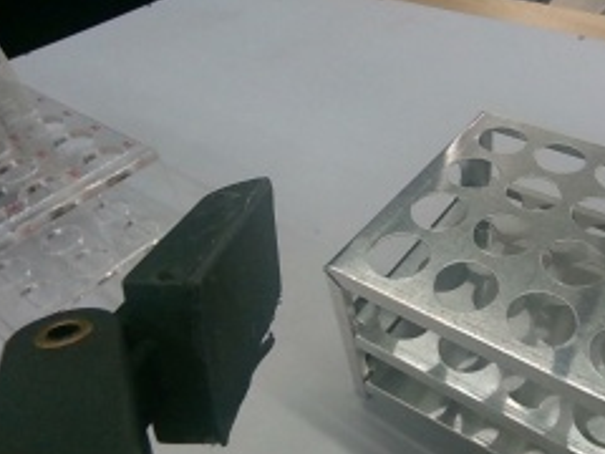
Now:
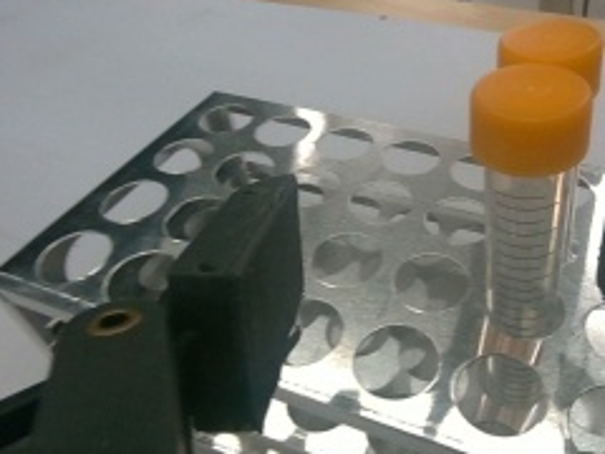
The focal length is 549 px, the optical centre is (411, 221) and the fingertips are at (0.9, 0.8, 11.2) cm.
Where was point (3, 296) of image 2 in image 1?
[338, 281]
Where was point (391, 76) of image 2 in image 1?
[596, 99]
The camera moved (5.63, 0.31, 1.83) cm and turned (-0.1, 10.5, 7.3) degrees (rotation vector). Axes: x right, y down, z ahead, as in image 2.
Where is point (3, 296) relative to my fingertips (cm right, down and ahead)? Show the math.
Same point in image 1: (338, 281)
Lens distortion: small
Without the rotation = (338, 281) rotated by (0.1, -10.5, -7.3) degrees = (241, 298)
Disparity in x = 241 - 3 = 238 px
Pixels from centre = 241 - 411 = -170 px
Depth = (focal length × move right - pixels from centre × move ahead) / disparity = (549 × 5.63 - (-170) × 1.83) / 238 = (3090.87 - (-311.1)) / 238 = 3401.97 / 238 = 14.3 cm
Right of the camera = (x - centre x) × depth / focal length = (3 - 411) × 14.3 / 549 = -10.6 cm
Down from the camera = (y - centre y) × depth / focal length = (296 - 221) × 14.3 / 549 = 2.0 cm
Offset = (right, down, depth) - fingertips = (-10.6, 2.0, 14.3) - (0.9, 0.8, 11.2) = (-11.5, 1.2, 3.1) cm
Between the fingers? no
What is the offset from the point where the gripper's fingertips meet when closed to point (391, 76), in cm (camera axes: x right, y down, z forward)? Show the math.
Same point in image 1: (596, 99)
Lens distortion: small
Without the rotation = (596, 99) rotated by (0.1, -10.5, -7.3) degrees = (474, 88)
Disparity in x = 474 - 391 = 83 px
Pixels from centre = 474 - 411 = 63 px
Depth = (focal length × move right - pixels from centre × move ahead) / disparity = (549 × 5.63 - 63 × 1.83) / 83 = (3090.87 - 115.29) / 83 = 2975.58 / 83 = 35.9 cm
Right of the camera = (x - centre x) × depth / focal length = (391 - 411) × 35.9 / 549 = -1.3 cm
Down from the camera = (y - centre y) × depth / focal length = (76 - 221) × 35.9 / 549 = -9.5 cm
Offset = (right, down, depth) - fingertips = (-1.3, -9.5, 35.9) - (0.9, 0.8, 11.2) = (-2.2, -10.3, 24.7) cm
Between the fingers? no
